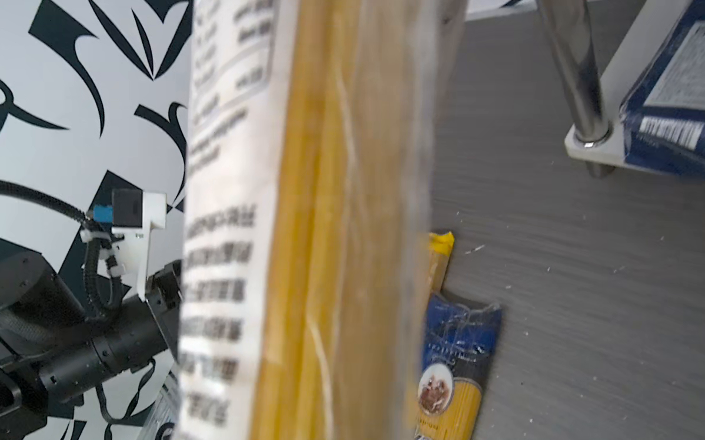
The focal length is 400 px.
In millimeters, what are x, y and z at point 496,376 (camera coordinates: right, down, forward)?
(154, 165, 454)

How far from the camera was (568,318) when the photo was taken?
1.461 feet

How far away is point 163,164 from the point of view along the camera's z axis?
27.58 inches

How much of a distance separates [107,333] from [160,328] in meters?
0.055

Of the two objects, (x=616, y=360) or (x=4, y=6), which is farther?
(x=4, y=6)

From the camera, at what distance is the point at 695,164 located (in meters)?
0.359

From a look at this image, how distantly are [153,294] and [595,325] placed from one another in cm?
42.2

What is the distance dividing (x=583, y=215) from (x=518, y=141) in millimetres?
128

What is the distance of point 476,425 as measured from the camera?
0.442m

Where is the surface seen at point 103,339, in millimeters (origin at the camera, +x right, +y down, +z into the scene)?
(-215, 97, 301)

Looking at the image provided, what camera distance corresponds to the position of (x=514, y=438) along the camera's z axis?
0.419 m

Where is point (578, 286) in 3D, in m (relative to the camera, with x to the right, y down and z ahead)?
(0.227, 0.069, 0.453)

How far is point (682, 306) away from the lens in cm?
40.5

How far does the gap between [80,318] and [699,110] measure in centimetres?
49.6

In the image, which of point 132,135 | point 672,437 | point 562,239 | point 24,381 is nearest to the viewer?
point 24,381

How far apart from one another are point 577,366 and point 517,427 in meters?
0.081

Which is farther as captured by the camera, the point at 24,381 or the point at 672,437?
the point at 672,437

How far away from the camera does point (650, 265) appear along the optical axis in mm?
431

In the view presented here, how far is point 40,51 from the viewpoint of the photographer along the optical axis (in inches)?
21.03

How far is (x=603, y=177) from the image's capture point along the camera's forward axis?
490mm

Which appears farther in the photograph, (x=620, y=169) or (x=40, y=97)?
(x=40, y=97)

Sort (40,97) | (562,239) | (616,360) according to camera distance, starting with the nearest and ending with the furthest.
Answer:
(616,360) < (562,239) < (40,97)

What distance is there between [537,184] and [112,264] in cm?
47.9
